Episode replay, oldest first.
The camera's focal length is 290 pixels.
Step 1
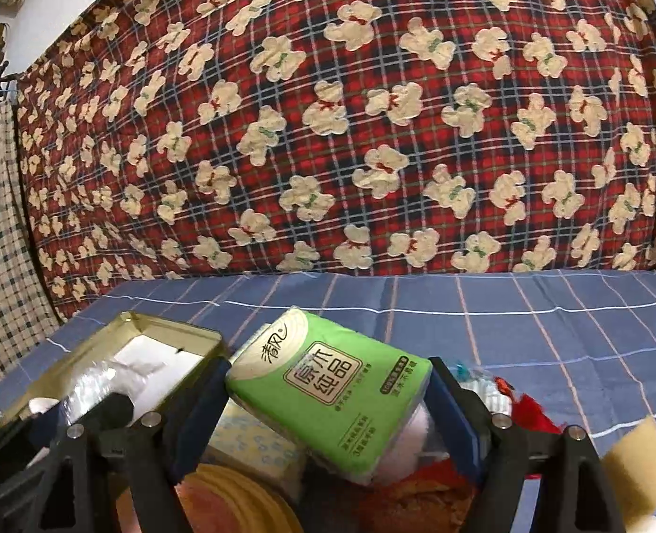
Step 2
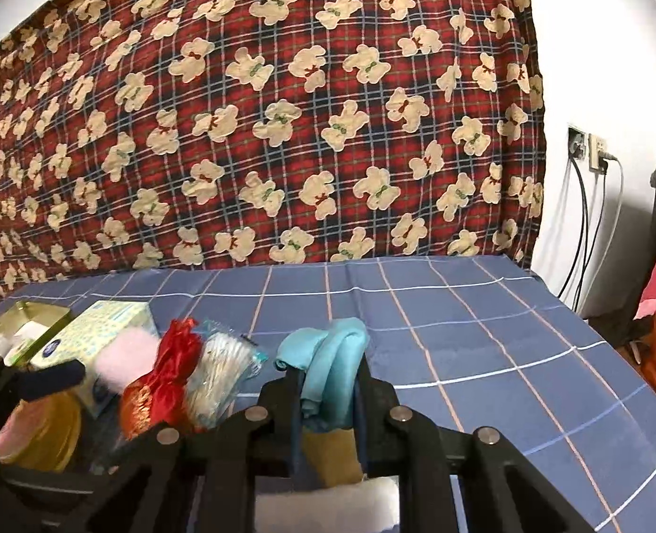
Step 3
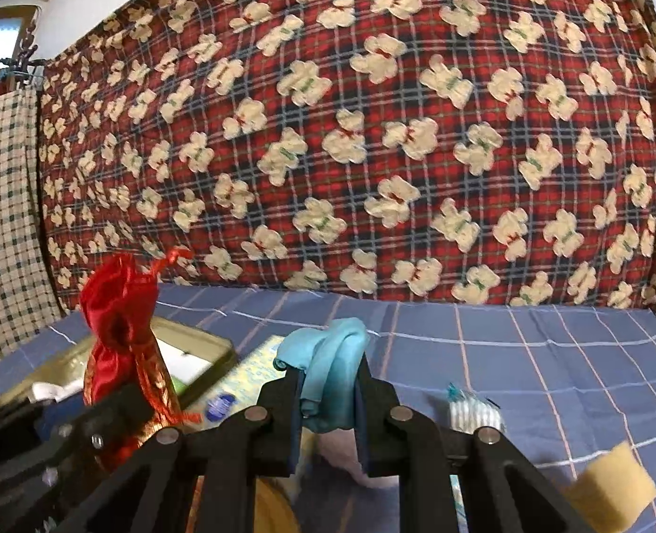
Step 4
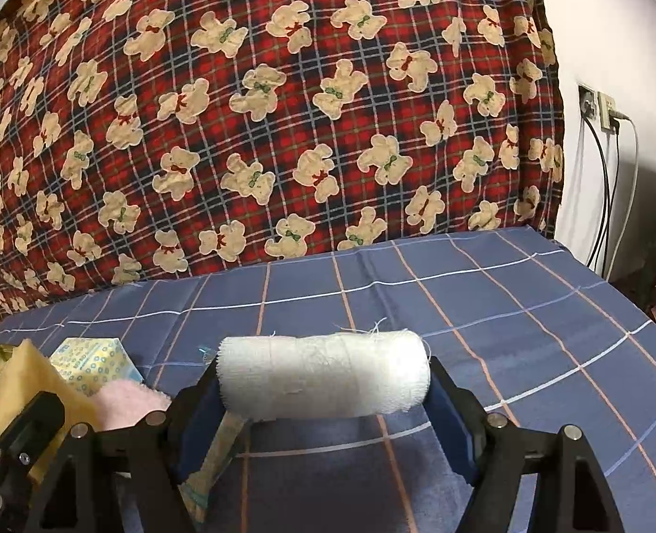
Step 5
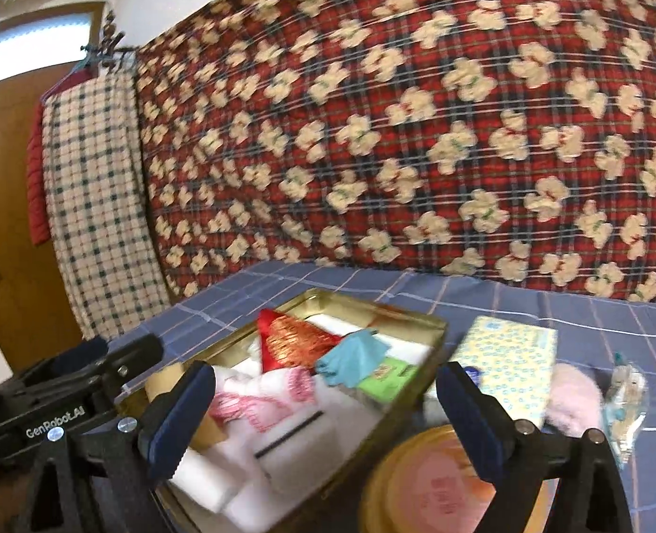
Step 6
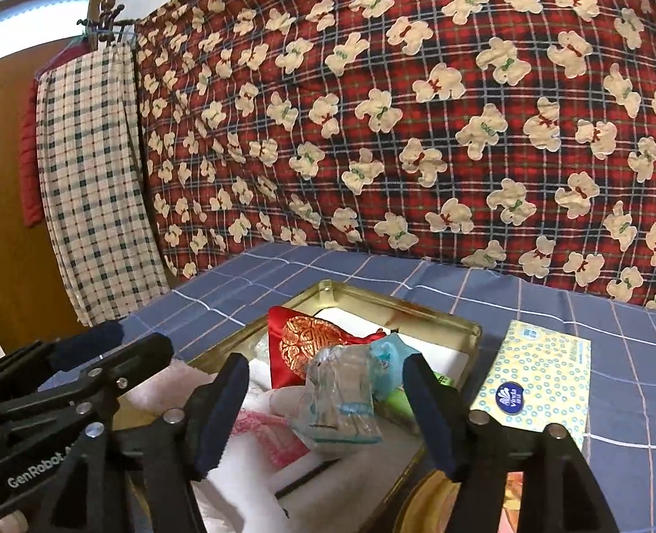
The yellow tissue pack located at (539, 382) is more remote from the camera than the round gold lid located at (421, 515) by 0.054 m.
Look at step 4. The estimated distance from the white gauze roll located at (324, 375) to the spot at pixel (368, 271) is 0.261 m.
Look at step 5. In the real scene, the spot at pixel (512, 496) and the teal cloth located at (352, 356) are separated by 0.202 m, point to point.
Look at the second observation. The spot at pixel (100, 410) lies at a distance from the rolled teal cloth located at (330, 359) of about 0.235 m.
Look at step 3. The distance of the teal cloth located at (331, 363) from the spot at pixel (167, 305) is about 0.473 m.
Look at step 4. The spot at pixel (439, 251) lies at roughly 0.373 m from the camera.
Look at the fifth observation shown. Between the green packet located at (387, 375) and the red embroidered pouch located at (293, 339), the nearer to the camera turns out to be the green packet.
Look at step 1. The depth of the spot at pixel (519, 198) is 0.336 m.
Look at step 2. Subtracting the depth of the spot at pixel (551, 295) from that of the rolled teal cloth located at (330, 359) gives -0.249 m.
